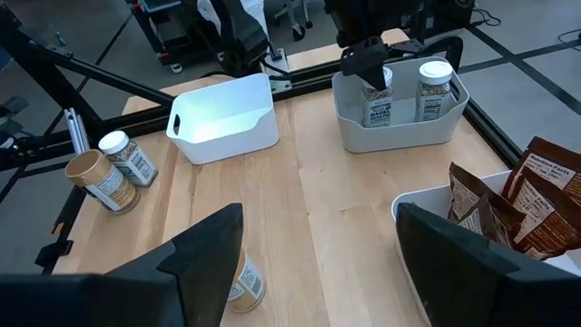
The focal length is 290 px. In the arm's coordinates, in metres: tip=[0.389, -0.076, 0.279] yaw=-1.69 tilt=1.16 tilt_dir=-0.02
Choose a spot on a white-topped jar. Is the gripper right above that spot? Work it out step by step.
White-topped jar: at (376, 99)
Spot straight below the gripper: below the picture
Error right in the picture ≈ 0.085 m
Error up in the picture ≈ 0.346 m
Picture right, in the arm's axes = (cos(yaw), sin(yaw)) = (cos(-1.69), sin(-1.69)) = (-0.119, -0.993)
Picture up, in the arm's axes = (-sin(yaw), cos(yaw)) = (0.993, -0.119)
Move = error right * picture right + error up * picture up = 0.085 * (-0.119, -0.993) + 0.346 * (0.993, -0.119) = (0.333, -0.126) m
Target = tip + move = (0.389, -0.076) + (0.333, -0.126) = (0.722, -0.202) m
Distance to move = sqrt(0.333^2 + (-0.126)^2) = 0.356 m
Lined up (within 0.02 m)? 0.356 >= 0.02, so no
